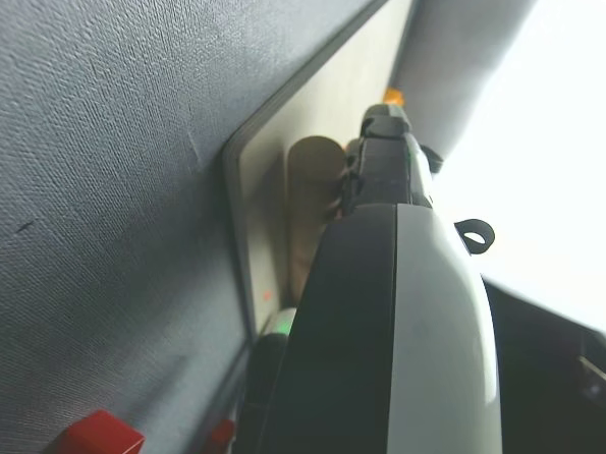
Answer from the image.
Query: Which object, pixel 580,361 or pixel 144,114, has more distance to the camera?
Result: pixel 580,361
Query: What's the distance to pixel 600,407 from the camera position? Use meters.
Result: 0.353
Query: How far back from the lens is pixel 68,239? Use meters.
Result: 0.082
